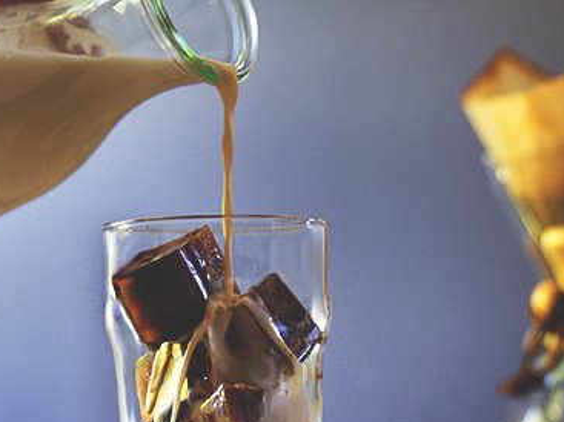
the dark brown ice cube near <171, 286> distance to camera (cm)	76.1
depth of the tall drinking glass (cm)	75.5
line length the spot at pixel <217, 63> to the tall drinking glass near <218, 418> (cm)	14.9
